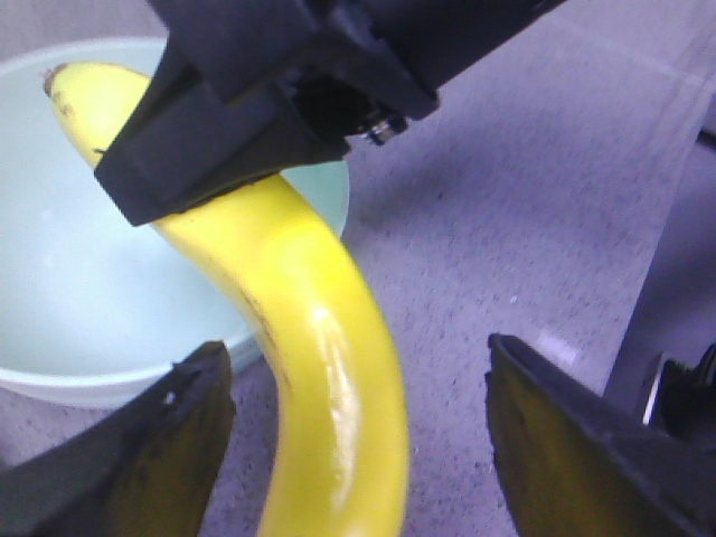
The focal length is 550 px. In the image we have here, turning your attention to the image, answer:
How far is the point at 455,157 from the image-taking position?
1.385 ft

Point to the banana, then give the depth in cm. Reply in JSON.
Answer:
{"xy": [326, 337], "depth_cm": 14.9}

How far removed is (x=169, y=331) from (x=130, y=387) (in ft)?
0.339

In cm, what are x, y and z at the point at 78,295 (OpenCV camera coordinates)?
(-14.7, 2.6, 29.3)

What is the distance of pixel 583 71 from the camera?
518 millimetres

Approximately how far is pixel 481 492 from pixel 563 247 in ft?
0.593

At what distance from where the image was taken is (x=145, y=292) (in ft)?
1.002

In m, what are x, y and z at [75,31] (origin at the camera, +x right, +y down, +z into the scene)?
(-0.228, -0.172, 0.447)

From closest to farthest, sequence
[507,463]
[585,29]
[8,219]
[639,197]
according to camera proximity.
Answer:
[507,463], [8,219], [639,197], [585,29]

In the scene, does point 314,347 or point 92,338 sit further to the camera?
point 92,338

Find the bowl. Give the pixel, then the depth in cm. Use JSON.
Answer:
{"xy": [67, 270], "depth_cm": 29.4}

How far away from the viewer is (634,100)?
0.503 m

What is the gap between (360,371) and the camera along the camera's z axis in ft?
0.480

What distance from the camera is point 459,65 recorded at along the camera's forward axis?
14.0cm

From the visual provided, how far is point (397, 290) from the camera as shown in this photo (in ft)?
1.121

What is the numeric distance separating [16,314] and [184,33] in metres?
0.216

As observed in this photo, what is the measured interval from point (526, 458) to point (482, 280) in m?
0.267

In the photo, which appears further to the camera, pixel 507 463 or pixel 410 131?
pixel 410 131

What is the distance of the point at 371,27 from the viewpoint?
4.72 inches
